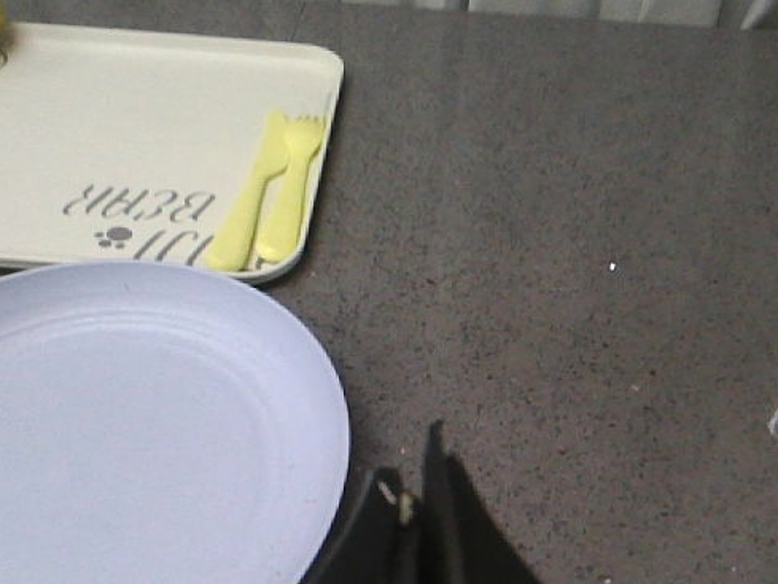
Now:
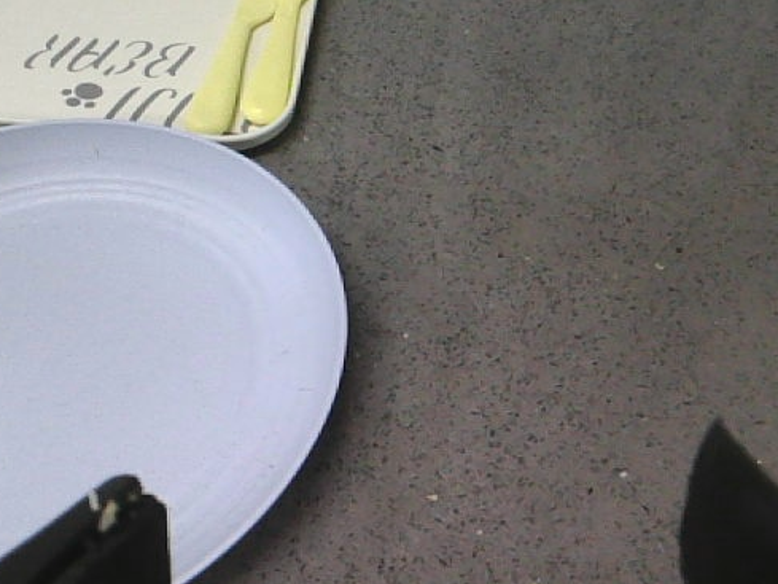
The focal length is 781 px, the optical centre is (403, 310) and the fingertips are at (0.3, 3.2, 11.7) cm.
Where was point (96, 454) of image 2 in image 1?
[116, 563]
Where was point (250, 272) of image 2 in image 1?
[261, 394]
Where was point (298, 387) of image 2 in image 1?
[304, 499]
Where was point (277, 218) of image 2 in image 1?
[287, 345]
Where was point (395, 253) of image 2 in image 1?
[393, 375]
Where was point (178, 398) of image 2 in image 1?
[193, 510]
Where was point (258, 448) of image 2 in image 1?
[265, 557]
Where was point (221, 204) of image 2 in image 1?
[236, 333]
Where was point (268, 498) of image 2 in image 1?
out of view
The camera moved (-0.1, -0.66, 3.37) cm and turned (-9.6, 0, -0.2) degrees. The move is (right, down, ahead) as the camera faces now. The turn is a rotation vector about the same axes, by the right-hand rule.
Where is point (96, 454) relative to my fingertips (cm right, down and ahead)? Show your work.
Same point in image 1: (116, 563)
Lens distortion: small
Without the rotation = (116, 563) rotated by (9.6, 0, 0.2) degrees = (126, 424)
Disparity in x = 126 - 96 = 30 px
Pixels from centre = 126 - 403 = -277 px
Depth = (focal length * move right - pixels from centre * move ahead) / disparity = (781 * (-0.1) - (-277) * 3.37) / 30 = (-78.1 - (-933.49)) / 30 = 855.39 / 30 = 28.5 cm
Right of the camera = (x - centre x) * depth / focal length = (96 - 403) * 28.5 / 781 = -11.2 cm
Down from the camera = (y - centre y) * depth / focal length = (454 - 310) * 28.5 / 781 = 5.3 cm
Offset = (right, down, depth) - fingertips = (-11.2, 5.3, 28.5) - (0.3, 3.2, 11.7) = (-11.5, 2.1, 16.8) cm
Between the fingers? no
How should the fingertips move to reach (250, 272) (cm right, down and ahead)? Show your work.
Same point in image 1: (261, 394)
Lens distortion: small, but there's too little parallax to triangulate reliably
Depth ~ 33.1 cm
Right of the camera = (x - centre x) * depth / focal length = (250 - 403) * 33.1 / 781 = -6.5 cm
Down from the camera = (y - centre y) * depth / focal length = (272 - 310) * 33.1 / 781 = -1.6 cm
Offset = (right, down, depth) - fingertips = (-6.5, -1.6, 33.1) - (0.3, 3.2, 11.7) = (-6.8, -4.8, 21.4) cm
Between the fingers? no
